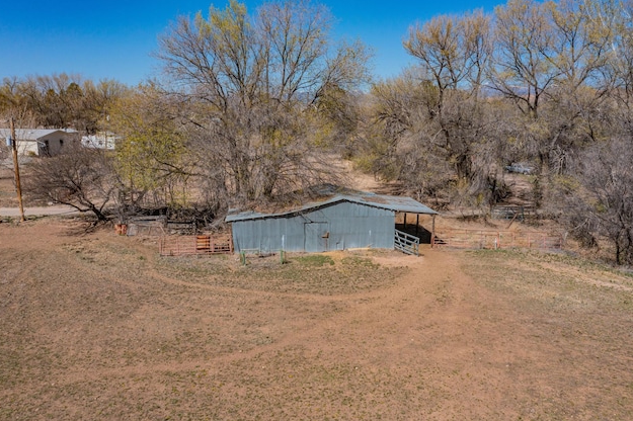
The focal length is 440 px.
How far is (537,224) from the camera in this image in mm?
30975

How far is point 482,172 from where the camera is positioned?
31.7 m

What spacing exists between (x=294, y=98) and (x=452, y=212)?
15838 mm

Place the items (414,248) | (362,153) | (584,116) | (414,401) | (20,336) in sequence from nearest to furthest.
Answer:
(414,401)
(20,336)
(414,248)
(584,116)
(362,153)

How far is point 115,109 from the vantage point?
26.0m

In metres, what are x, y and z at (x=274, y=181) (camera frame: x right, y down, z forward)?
(-2.52, -1.76, 26.49)

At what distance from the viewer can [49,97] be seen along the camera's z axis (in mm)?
79379

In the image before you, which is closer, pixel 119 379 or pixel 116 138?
pixel 119 379

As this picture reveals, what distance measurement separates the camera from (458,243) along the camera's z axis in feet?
84.2

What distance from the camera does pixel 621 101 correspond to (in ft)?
90.9

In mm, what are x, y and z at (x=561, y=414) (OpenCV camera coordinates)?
(5613, 4672, 9958)

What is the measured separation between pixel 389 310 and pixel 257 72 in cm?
1832

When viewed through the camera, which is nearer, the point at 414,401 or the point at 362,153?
the point at 414,401

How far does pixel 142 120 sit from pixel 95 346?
1585 cm

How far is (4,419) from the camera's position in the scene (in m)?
9.56

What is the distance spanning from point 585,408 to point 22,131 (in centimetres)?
6468

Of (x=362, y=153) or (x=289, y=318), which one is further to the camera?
(x=362, y=153)

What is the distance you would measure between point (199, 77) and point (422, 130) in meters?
16.3

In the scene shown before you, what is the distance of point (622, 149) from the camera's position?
22.2m

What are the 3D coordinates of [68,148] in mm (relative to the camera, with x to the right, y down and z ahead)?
(-18326, -4604, 32243)

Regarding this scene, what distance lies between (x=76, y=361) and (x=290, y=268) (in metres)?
10.1

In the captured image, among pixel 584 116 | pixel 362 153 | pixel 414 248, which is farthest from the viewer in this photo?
pixel 362 153

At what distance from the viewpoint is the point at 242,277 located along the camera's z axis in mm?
19190
